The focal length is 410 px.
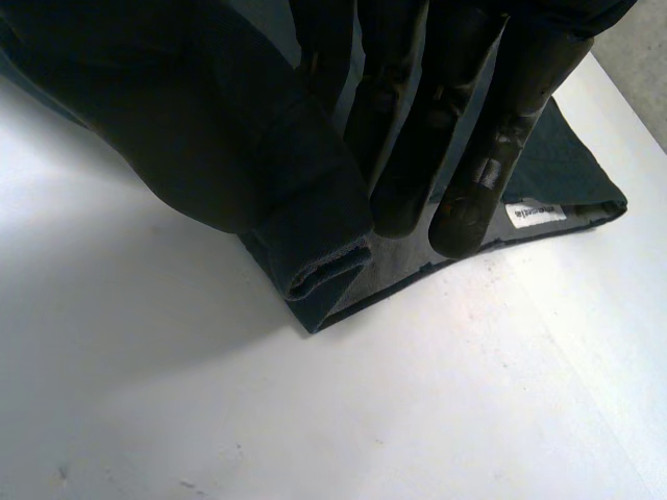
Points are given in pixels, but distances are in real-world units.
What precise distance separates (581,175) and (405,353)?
10.59 inches

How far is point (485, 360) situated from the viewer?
194 millimetres

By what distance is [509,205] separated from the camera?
270 millimetres

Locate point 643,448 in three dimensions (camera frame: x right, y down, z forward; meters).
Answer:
(0.180, 0.116, 0.234)

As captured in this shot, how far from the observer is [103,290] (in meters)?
0.122

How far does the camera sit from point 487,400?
18.4cm

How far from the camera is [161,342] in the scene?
0.408 ft

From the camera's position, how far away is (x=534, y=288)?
0.242 m

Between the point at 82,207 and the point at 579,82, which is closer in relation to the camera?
the point at 82,207

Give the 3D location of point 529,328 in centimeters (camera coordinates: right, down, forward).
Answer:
(11.0, 4.5, 22.4)

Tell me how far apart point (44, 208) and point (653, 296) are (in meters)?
0.415

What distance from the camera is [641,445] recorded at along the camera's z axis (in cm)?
23.4

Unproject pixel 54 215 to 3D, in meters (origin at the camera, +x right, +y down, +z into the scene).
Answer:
(-0.084, -0.010, 0.124)

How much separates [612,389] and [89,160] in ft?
0.963

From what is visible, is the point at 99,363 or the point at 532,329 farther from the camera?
the point at 532,329

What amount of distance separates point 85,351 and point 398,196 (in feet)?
0.331

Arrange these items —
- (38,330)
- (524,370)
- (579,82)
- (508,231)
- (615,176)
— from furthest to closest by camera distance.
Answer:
(579,82) → (615,176) → (508,231) → (524,370) → (38,330)

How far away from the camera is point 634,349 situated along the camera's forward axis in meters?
0.278

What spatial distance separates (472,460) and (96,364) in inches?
5.69

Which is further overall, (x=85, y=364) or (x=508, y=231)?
(x=508, y=231)

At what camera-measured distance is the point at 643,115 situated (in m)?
0.606

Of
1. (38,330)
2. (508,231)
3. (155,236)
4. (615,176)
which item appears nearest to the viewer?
(38,330)
